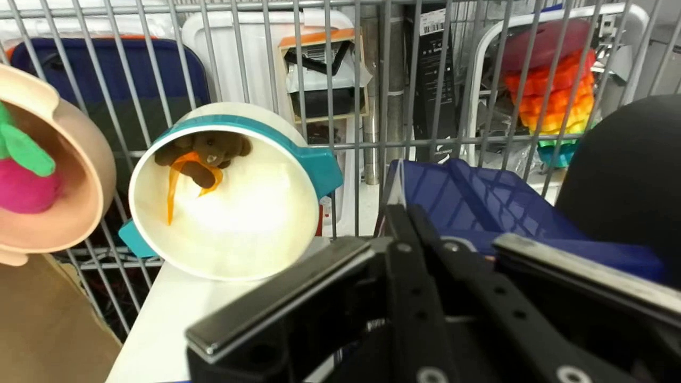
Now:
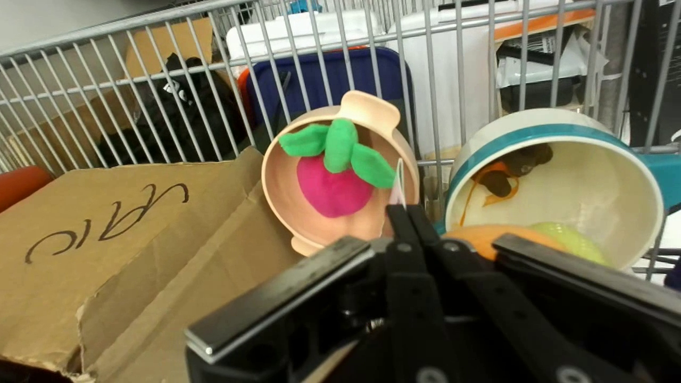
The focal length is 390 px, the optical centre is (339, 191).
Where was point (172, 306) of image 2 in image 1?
out of view
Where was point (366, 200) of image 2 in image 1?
[52, 192]
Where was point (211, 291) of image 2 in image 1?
out of view
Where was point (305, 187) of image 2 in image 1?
out of view
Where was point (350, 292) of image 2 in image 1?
on the gripper
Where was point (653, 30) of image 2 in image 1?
[416, 55]
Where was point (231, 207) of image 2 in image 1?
out of view
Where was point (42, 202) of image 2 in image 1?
out of view
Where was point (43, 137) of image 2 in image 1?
out of view
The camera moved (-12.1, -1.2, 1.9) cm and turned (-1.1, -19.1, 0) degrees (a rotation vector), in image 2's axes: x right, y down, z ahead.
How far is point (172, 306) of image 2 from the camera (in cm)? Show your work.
Match in image 1: out of view, so can't triangulate
Estimated depth ≈ 23.7 cm
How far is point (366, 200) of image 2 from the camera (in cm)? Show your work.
Match in image 1: (52, 192)
Lens distortion: small
With the camera's turn undone = (52, 192) rotated by (1.1, 19.1, 0) degrees = (218, 185)
Parallax in x = 218 − 366 = -148 px
Pixels from centre = 218 − 339 = -121 px
Depth = (focal length × move right − pixels from centre × move ahead) ÷ parallax = (390 × (-12.1) − (-121) × 1.9) ÷ (-148) = (-4719 − (-229.9)) ÷ (-148) = -4489.1 ÷ (-148) = 30.3 cm
